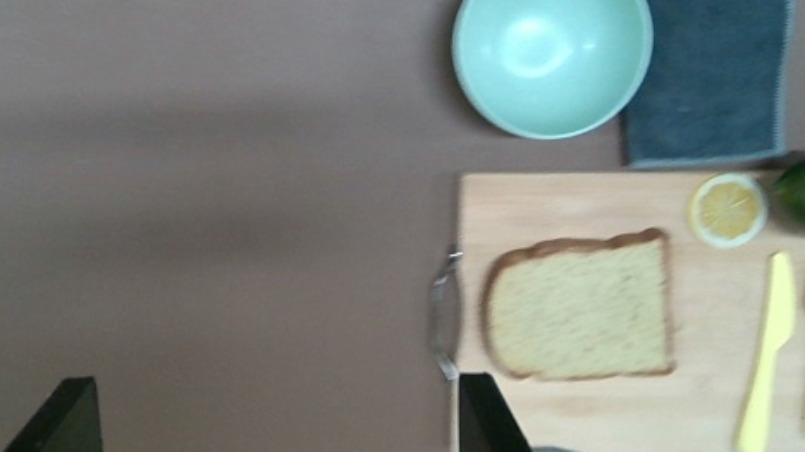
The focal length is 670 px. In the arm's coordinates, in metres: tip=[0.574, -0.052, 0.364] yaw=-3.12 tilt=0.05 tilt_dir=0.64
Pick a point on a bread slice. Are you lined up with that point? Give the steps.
Bread slice: at (578, 306)
Going straight down, the gripper lands at: (324, 155)
Error right in the picture ≈ 0.199 m
Error up in the picture ≈ -0.120 m
Picture right, in the arm's axes = (cos(yaw), sin(yaw)) = (cos(-3.12), sin(-3.12)) = (-1.000, -0.022)
Picture up, in the arm's axes = (-sin(yaw), cos(yaw)) = (0.022, -1.000)
Move = error right × picture right + error up × picture up = 0.199 × (-1.000, -0.022) + (-0.120) × (0.022, -1.000) = (-0.202, 0.116) m
Goal = tip + move = (0.574, -0.052) + (-0.202, 0.116) = (0.372, 0.064) m
Length of the move = √((-0.202)² + 0.116²) = 0.233 m
Lined up (within 0.02 m)? 0.233 ≥ 0.02, so no
